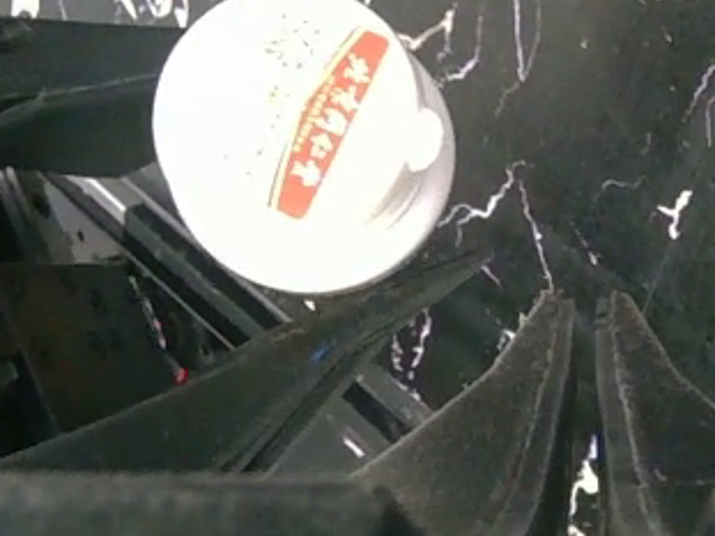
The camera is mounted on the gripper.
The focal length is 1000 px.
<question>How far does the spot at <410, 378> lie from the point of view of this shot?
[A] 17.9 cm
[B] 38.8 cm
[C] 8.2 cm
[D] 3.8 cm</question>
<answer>B</answer>
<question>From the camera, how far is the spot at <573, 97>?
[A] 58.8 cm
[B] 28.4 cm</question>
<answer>B</answer>
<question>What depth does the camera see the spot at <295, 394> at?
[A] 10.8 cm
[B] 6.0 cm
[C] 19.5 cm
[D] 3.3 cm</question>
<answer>C</answer>
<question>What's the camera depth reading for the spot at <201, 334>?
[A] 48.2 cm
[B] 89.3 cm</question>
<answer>A</answer>
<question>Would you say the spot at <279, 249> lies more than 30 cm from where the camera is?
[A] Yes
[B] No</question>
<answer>B</answer>
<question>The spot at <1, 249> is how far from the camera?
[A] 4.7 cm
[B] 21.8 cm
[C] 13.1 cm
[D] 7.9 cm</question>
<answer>B</answer>
